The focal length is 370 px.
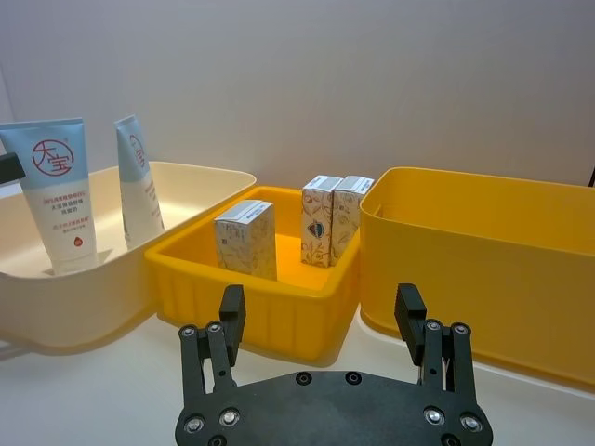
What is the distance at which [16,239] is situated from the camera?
456 mm

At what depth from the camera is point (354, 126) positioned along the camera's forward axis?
1.585 feet

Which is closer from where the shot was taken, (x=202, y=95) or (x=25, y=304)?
(x=25, y=304)

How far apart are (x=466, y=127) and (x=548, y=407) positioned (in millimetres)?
300

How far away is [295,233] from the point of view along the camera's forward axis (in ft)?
1.733

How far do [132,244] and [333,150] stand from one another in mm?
286

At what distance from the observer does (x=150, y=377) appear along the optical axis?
0.293m

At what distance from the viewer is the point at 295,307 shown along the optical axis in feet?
0.940

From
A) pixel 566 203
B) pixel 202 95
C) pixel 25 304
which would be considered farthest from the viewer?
pixel 202 95

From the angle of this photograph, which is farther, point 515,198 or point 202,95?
point 202,95

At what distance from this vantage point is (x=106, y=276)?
0.303m

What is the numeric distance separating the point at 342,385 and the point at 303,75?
443 mm

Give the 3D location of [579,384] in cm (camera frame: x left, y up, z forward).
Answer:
(-22.2, -12.8, 28.7)

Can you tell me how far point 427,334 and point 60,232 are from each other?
39.8 centimetres

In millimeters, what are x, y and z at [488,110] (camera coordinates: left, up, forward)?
(-218, 130, 418)

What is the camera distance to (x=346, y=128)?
488 millimetres

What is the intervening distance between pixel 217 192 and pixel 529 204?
438mm

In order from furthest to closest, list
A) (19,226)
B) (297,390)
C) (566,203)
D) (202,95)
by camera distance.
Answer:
(202,95)
(19,226)
(566,203)
(297,390)

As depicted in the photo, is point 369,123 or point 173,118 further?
point 173,118

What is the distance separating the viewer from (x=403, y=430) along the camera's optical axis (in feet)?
0.335

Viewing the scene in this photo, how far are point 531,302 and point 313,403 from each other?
0.237 meters

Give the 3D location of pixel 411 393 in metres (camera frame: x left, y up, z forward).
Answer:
(-0.035, -0.053, 0.112)

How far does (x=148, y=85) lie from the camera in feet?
1.902
